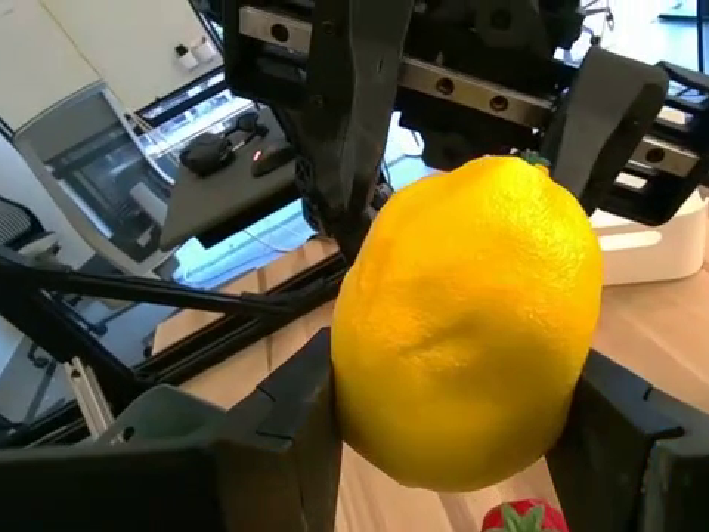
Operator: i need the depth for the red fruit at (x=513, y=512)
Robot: About 28.9 centimeters
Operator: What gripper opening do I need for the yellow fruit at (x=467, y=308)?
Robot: About 4.3 centimeters
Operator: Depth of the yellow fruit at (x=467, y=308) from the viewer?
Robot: About 7.4 centimeters
